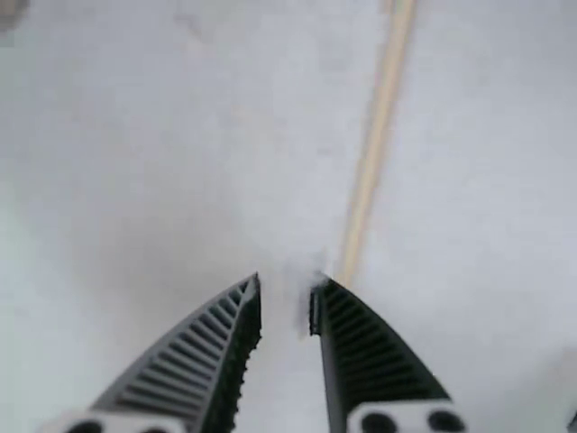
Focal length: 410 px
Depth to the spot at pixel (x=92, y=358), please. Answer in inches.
7.6 inches
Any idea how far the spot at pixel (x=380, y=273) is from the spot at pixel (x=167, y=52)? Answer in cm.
11.5 centimetres
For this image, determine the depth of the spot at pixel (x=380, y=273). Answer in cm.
16.7 centimetres
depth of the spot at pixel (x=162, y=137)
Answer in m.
0.148 metres
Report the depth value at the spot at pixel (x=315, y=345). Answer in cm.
18.3 centimetres
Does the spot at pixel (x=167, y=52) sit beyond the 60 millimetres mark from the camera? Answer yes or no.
Yes
